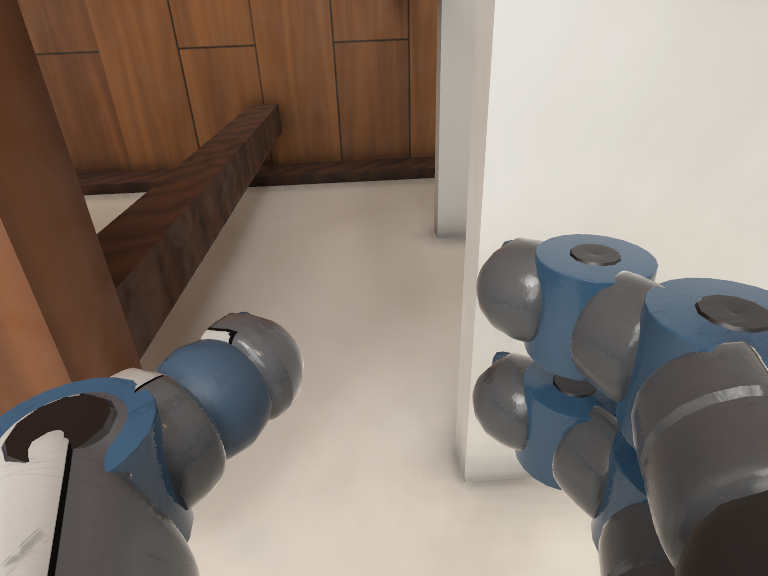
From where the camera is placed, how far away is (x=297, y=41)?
2.732 feet

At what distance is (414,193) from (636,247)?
726mm

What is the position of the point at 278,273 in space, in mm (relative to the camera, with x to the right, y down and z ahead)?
(-121, -17, 567)

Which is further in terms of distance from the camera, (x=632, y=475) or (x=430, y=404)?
(x=430, y=404)

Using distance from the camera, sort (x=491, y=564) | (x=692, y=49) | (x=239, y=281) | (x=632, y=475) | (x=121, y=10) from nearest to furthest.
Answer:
1. (x=632, y=475)
2. (x=692, y=49)
3. (x=491, y=564)
4. (x=239, y=281)
5. (x=121, y=10)

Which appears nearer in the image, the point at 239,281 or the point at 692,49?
the point at 692,49

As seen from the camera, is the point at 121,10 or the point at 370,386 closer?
the point at 370,386

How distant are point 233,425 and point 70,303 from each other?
0.470 feet

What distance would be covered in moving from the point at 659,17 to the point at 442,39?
38.1cm

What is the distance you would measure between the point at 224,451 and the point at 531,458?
0.065m

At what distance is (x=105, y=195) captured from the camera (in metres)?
0.853

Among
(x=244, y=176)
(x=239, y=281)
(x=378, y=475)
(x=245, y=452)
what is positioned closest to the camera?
(x=378, y=475)

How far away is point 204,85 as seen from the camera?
85.8cm

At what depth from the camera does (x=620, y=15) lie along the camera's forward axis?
0.186 meters

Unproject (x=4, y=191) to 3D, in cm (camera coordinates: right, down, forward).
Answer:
(-12.5, -3.2, 16.2)

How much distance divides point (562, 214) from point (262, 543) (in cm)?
23.6

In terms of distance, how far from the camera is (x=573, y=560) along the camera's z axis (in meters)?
0.260

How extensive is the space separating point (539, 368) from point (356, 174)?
31.14 inches

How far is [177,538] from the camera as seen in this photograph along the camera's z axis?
6.6 centimetres

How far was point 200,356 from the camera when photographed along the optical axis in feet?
0.301

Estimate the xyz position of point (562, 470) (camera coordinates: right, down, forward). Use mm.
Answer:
(35, 36, 98)

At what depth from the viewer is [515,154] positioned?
0.685ft

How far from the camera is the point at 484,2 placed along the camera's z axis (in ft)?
0.643
